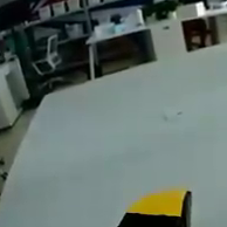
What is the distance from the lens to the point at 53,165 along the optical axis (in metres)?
0.582

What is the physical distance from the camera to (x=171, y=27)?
9.670 feet

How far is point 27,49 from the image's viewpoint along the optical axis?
3.975m

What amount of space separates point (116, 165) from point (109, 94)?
1.482ft

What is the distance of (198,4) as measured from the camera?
9.536 ft

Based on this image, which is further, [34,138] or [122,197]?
[34,138]

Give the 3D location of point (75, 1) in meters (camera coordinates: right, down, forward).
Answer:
(-1.022, -2.406, 5.216)

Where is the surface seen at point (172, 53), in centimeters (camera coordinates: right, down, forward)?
(75.0, -77.8, 306.8)

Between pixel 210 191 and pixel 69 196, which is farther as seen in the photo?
pixel 69 196

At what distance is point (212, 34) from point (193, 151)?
12.820 ft

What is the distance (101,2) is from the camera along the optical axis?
520.7 centimetres

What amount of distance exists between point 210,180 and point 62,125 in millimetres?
525

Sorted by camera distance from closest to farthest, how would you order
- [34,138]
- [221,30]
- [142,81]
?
[34,138], [142,81], [221,30]

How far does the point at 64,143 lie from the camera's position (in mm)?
670

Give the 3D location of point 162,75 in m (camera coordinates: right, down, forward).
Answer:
(0.189, -0.148, 0.948)

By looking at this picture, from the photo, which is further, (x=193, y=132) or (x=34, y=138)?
(x=34, y=138)

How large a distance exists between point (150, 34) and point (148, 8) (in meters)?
0.686

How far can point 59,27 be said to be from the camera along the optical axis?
547.8cm

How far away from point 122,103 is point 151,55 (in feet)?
8.904

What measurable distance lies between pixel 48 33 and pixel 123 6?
187.5cm

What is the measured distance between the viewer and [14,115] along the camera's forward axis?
3.601 m

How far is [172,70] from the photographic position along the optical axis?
960 millimetres

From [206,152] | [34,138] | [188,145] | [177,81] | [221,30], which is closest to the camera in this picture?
[206,152]
